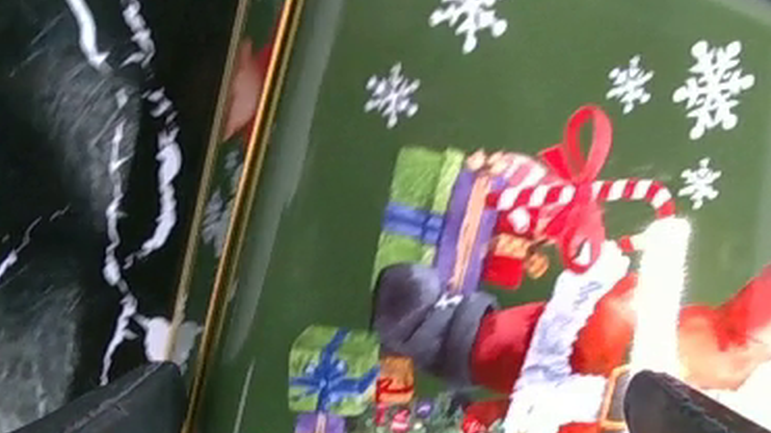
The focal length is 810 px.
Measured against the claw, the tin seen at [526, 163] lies right.
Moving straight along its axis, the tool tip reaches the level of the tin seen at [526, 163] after 2.0 centimetres.
